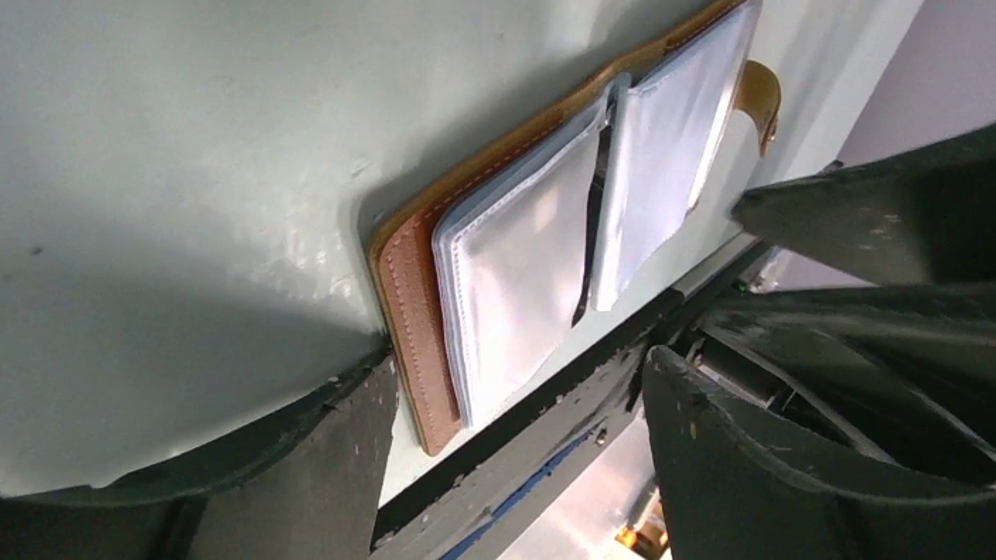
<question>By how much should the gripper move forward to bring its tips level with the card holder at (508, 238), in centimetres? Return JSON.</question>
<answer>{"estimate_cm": 2.1}</answer>
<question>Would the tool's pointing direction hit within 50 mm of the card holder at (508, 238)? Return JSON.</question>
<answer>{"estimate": true}</answer>
